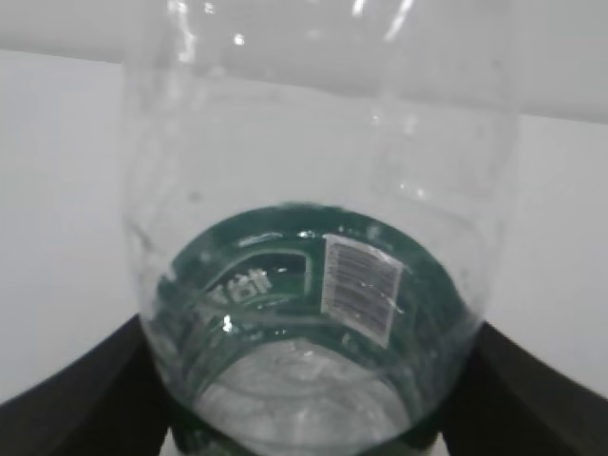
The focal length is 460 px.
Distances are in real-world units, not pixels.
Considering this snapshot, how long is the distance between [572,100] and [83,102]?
357 millimetres

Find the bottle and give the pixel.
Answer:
(318, 286)

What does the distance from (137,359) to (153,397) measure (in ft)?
0.04

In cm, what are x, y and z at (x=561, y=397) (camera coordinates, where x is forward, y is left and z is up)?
(7.1, -3.9, -2.8)

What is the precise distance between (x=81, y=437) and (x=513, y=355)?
0.236ft

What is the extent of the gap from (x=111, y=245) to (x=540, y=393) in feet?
0.62

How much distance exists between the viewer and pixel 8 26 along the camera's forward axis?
0.41m

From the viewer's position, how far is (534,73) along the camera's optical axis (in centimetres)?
34.7

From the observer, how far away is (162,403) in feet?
0.34

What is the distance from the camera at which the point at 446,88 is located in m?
0.36

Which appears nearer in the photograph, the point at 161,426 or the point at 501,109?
the point at 161,426

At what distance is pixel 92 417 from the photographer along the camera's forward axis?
0.235ft

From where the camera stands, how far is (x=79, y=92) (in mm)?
340

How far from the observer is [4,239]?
21.4 cm

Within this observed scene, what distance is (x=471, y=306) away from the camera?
0.641ft

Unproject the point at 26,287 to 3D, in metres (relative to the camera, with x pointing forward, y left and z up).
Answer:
(0.192, 0.114, -0.031)

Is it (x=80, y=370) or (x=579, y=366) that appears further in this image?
(x=579, y=366)
